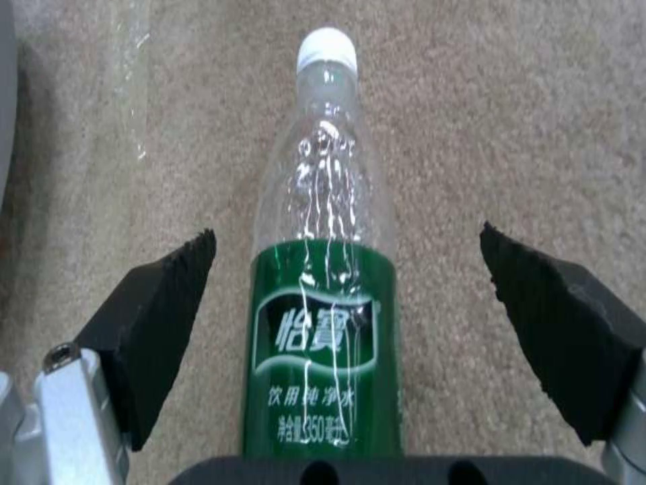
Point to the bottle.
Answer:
(321,289)

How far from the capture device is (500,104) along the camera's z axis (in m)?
0.178

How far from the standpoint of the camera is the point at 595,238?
149mm

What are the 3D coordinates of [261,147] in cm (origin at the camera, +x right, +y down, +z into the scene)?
(-3.9, -4.5, 20.8)

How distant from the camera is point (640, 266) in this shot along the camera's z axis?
0.464 feet

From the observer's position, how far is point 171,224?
0.207 meters

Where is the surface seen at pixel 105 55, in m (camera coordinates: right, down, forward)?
(-0.184, -0.118, 0.275)

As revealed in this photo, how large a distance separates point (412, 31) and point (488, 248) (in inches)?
5.37

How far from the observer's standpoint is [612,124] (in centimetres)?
16.2

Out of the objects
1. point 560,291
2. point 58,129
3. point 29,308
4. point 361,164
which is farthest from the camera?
point 58,129

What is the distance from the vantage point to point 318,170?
0.129 metres

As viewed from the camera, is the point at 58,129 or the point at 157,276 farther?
the point at 58,129

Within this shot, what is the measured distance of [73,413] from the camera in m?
0.061

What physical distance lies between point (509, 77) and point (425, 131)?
0.051 metres

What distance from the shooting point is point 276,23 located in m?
0.237

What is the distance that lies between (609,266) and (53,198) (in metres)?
0.341

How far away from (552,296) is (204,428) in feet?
0.511

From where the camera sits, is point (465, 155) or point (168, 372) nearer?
point (168, 372)
